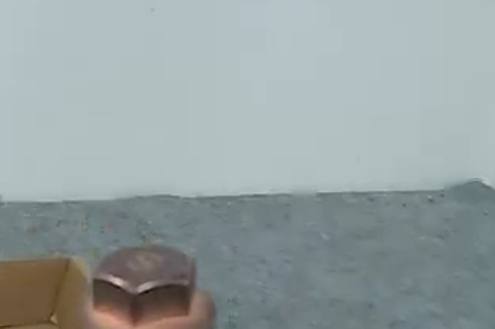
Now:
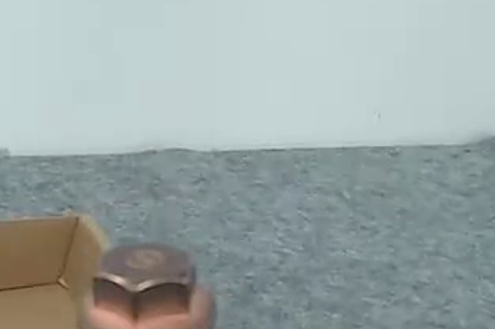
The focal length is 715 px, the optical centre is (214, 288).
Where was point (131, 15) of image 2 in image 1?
[119, 69]
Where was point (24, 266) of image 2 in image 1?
[16, 305]
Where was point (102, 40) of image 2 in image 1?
[92, 93]
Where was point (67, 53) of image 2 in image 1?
[59, 105]
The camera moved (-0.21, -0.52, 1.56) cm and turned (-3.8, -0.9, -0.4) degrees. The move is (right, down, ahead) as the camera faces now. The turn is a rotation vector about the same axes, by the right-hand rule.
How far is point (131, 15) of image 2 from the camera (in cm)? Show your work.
In image 1: (119, 69)
Lens distortion: small
With the camera's turn undone = (119, 69) rotated by (3.8, 0.9, 0.4) degrees = (130, 16)
Disparity in x = 130 - 131 = -1 px, too small to triangulate
Estimated depth ≈ 43.0 cm
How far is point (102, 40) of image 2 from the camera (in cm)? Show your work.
In image 1: (92, 93)
Lens distortion: small
With the camera's turn undone = (92, 93) rotated by (3.8, 0.9, 0.4) degrees = (103, 41)
Disparity in x = 103 - 102 = 1 px, too small to triangulate
Estimated depth ≈ 43.0 cm
